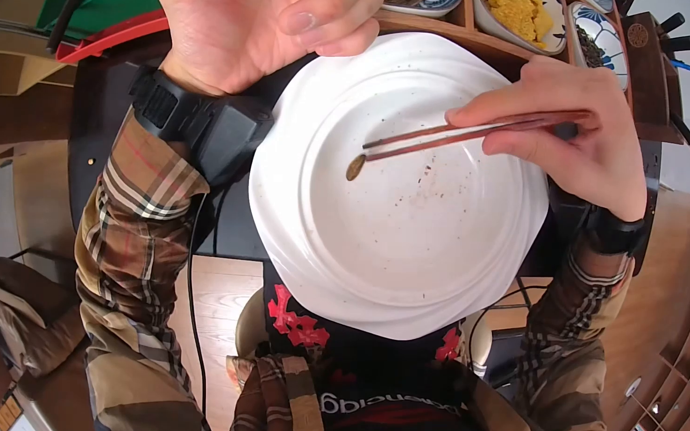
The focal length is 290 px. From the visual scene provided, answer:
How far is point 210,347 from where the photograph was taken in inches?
41.18

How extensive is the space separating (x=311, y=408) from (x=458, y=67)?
0.30 m

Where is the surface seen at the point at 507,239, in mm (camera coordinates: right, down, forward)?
(124, 16, 194)

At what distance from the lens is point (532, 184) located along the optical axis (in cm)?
18.6

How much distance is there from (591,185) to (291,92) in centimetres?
18.6

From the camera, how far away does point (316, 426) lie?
192mm

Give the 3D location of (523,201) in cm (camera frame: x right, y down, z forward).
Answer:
(13.5, -1.3, 18.8)

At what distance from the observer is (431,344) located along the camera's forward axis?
37.3cm

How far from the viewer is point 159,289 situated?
202mm

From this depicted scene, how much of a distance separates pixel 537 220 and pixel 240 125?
222mm

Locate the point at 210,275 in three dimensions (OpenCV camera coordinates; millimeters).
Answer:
(-524, 225, 1018)

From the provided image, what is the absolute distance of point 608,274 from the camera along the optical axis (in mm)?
164

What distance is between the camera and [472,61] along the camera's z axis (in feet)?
0.55

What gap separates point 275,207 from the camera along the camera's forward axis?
0.593 ft

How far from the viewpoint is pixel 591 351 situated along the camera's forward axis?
0.668 feet
